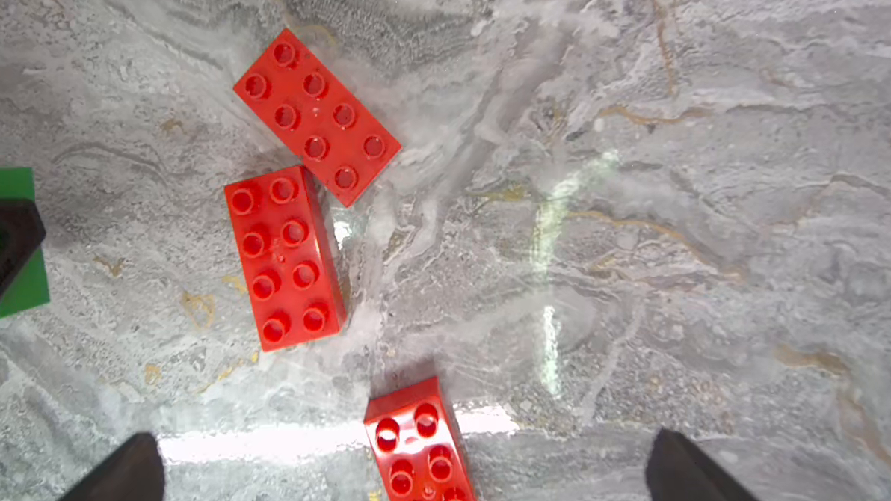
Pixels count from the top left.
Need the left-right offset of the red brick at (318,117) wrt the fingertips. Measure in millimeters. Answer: 34 mm to the left.
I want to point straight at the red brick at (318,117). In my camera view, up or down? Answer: Move up in the image.
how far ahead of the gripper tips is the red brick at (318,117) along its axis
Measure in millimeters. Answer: 124 mm or so.
